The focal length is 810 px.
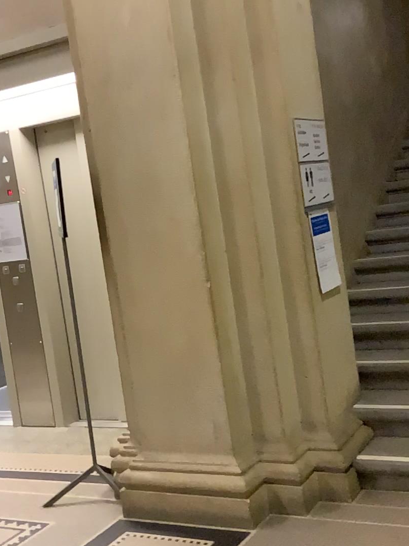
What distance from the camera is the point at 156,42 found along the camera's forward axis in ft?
12.0

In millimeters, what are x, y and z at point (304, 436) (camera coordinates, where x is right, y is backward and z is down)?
(483, -3946, 791)

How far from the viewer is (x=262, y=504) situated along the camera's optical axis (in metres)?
3.73

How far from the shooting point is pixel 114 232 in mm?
3909

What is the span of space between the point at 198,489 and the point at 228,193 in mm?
1393

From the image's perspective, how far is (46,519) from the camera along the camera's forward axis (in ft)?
13.4

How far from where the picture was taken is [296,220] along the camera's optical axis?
386 cm

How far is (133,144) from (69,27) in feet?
2.25

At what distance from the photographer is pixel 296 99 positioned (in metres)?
3.95

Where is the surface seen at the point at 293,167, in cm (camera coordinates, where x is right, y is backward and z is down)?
(42, -385, -51)

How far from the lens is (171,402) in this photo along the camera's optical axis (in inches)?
153

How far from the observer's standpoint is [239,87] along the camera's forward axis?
3782mm

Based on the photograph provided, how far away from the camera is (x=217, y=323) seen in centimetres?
382

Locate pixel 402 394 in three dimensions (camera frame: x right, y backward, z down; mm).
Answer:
(1064, -4379, 652)

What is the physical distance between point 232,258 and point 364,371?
134 centimetres
